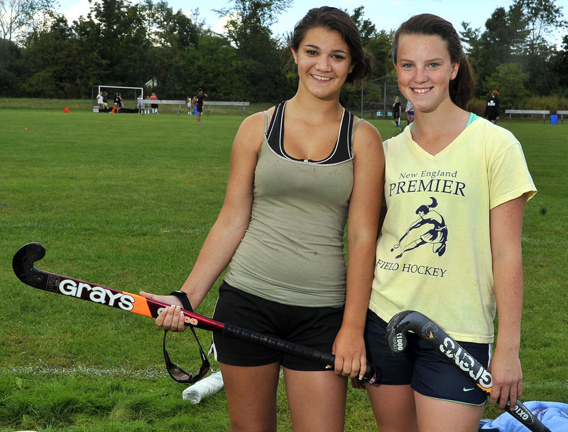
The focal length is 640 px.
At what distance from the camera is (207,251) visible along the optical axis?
2.58m

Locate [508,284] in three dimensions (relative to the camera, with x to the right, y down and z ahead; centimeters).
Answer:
(75, 23, 213)

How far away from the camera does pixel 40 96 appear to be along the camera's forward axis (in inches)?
2306

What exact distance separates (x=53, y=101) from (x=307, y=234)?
5084 cm

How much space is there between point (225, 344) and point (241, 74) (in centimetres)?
6342

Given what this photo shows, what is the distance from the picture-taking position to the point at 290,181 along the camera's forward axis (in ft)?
7.77

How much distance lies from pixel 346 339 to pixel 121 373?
2292 mm

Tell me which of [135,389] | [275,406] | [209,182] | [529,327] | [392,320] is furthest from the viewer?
[209,182]

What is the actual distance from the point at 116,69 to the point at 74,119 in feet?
115

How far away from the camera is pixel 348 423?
3.64 meters

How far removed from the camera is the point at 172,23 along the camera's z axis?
78938 mm

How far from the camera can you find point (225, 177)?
1247 centimetres

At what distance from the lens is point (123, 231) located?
7.85m

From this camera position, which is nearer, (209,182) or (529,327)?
(529,327)

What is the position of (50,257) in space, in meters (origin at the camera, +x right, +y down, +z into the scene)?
(-2.43, 0.43, 6.62)

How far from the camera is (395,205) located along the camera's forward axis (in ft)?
7.55

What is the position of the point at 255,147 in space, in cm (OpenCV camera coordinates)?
(-11, -27, 246)

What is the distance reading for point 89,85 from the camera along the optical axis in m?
60.3

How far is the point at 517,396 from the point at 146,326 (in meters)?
3.32

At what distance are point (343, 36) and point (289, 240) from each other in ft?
2.65

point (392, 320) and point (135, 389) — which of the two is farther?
point (135, 389)

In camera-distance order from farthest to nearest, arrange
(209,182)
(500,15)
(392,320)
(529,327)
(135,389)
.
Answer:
(500,15), (209,182), (529,327), (135,389), (392,320)

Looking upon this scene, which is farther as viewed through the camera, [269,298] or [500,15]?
[500,15]
